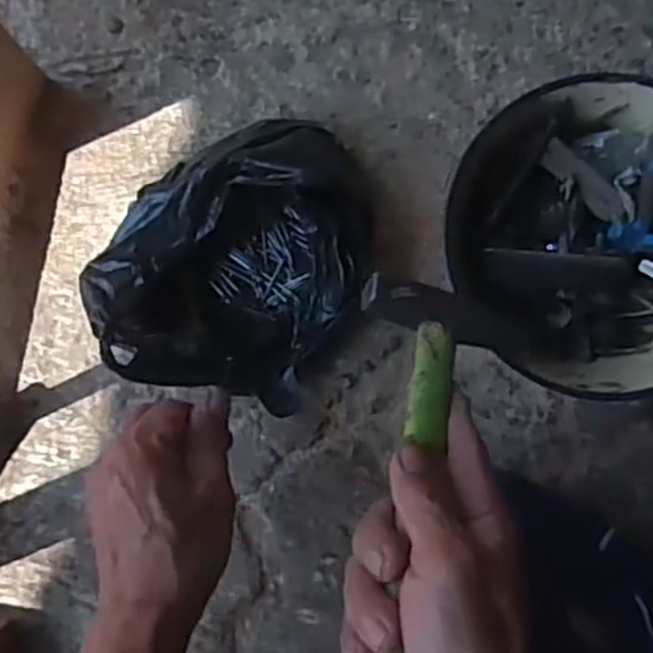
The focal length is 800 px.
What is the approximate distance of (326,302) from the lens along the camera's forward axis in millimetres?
520

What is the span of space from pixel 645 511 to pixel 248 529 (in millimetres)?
270

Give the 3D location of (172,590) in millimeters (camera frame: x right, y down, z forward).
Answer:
(-74, 126, 388)

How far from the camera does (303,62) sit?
1.789 ft

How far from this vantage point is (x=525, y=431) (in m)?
0.55

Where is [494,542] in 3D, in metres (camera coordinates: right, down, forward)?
(0.072, 0.092, 0.346)

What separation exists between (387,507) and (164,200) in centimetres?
24.1

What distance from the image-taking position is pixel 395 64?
0.54 m

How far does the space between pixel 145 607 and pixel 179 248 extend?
0.722 feet

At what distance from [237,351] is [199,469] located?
0.12 meters

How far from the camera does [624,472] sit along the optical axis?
1.778 feet

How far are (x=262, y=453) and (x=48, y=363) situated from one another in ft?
0.54

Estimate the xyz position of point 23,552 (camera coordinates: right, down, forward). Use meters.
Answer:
(-0.213, 0.159, 0.569)

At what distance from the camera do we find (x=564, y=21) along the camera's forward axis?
0.53m

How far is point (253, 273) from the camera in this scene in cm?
54.5

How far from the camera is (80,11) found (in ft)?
1.82

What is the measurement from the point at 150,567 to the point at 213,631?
0.643 feet

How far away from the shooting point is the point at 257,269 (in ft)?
1.79
